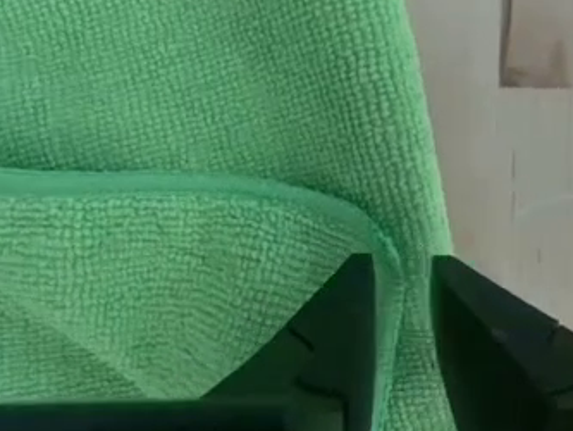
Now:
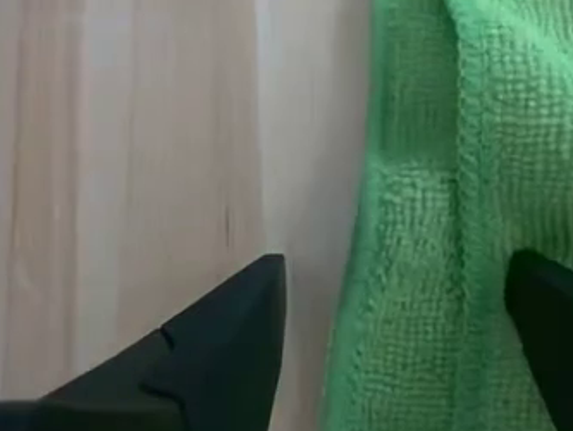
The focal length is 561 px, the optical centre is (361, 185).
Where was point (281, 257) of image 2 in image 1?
on the gripper
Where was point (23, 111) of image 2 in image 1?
out of view
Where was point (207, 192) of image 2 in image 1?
out of view
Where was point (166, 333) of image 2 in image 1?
on the gripper
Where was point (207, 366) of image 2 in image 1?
on the gripper
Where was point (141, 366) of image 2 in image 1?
on the gripper
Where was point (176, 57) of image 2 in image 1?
out of view
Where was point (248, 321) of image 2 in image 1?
on the gripper
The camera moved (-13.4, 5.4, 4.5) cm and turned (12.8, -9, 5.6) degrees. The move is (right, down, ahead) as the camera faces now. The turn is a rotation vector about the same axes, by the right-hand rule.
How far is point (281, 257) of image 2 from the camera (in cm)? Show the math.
Same point in image 1: it moves with the camera, so can't triangulate
Depth ≈ 10.0 cm
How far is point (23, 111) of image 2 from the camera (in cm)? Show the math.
Same point in image 1: out of view, so can't triangulate
Depth ≈ 11.6 cm
